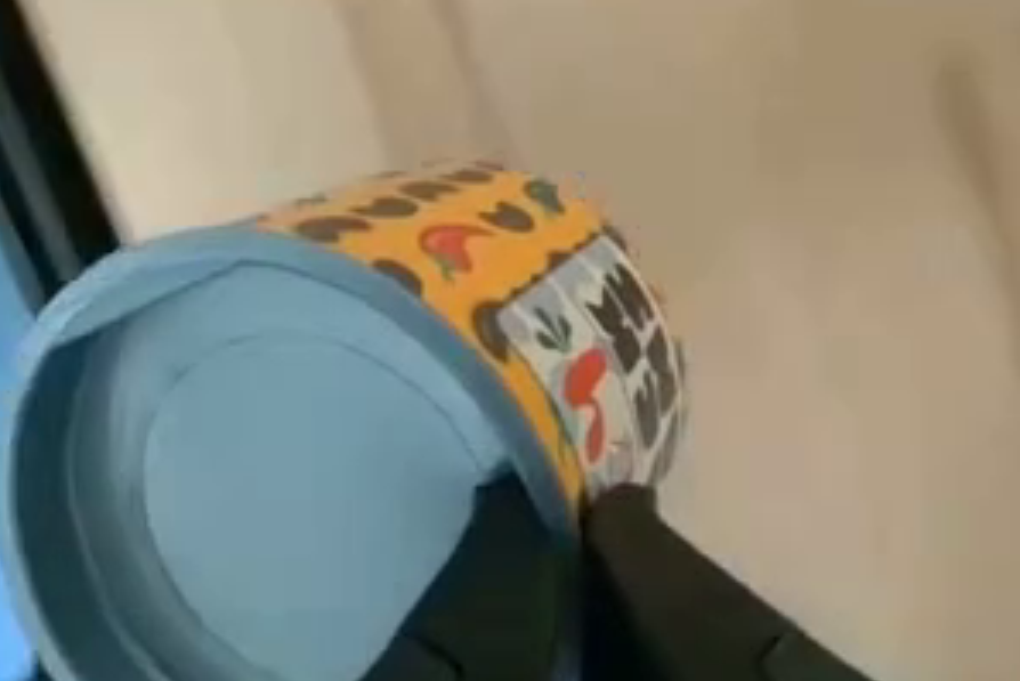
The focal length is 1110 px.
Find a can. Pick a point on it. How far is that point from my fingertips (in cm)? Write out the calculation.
Where the fingertips would meet: at (580, 531), depth: about 10.9 cm
Can: at (282, 515), depth: about 11.7 cm
Ahead = object depth - fingertip depth = 11.7 - 10.9 = 0.8 cm
Right of the fingertips: about -3.1 cm
Down from the fingertips: about 0.0 cm
Total distance = sqrt(ahead^2 + right^2 + down^2) = sqrt(0.8^2 + (-3.1)^2 + 0.0^2) = 3.2 cm
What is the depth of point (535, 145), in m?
0.212
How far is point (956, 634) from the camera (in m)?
0.220
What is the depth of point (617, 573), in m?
0.081
